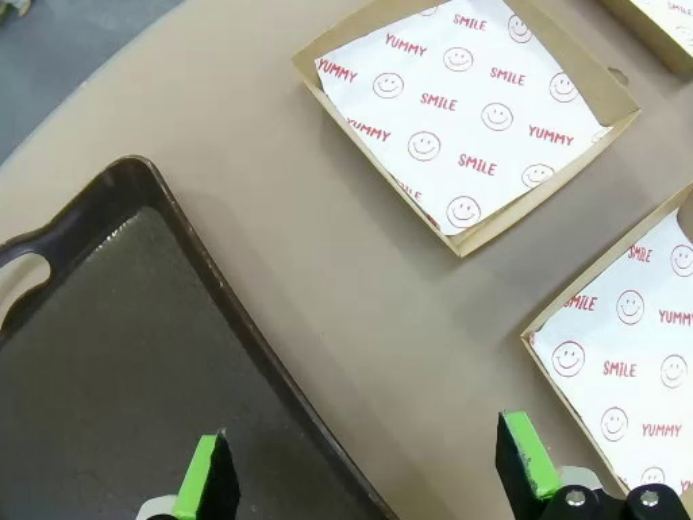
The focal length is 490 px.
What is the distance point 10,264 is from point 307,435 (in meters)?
0.241

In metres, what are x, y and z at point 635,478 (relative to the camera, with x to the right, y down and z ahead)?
(0.150, 0.114, 0.206)

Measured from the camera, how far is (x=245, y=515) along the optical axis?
0.235 m

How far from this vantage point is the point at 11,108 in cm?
115.4

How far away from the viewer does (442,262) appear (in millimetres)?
251

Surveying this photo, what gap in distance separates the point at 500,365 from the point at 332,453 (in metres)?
0.096

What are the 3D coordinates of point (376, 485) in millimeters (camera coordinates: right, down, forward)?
(14, 116, 233)

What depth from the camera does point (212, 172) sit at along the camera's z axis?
28.1 cm

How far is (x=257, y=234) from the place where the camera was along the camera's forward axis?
0.881ft

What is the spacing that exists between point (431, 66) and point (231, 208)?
14.3 cm

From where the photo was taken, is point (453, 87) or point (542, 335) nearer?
point (542, 335)

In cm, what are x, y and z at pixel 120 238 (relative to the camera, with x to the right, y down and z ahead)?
(-13.8, -1.4, 27.7)

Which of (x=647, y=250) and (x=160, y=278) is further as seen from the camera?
(x=160, y=278)

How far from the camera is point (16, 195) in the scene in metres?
0.304

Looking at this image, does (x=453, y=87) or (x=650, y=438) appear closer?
(x=650, y=438)

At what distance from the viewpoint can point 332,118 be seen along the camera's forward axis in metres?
0.275

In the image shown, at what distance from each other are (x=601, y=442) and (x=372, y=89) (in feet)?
0.759

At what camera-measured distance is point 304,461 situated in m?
0.236

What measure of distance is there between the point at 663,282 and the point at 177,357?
268 mm

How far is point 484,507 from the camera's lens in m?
0.223

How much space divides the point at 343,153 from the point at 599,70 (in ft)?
0.498
